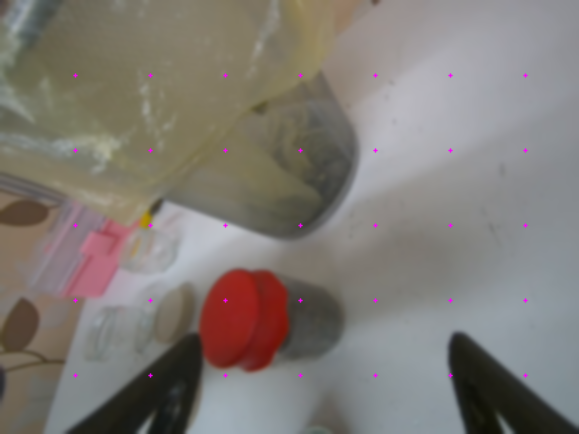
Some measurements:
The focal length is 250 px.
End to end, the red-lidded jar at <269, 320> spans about 135 millimetres.
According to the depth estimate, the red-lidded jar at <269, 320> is 181 millimetres from the camera.
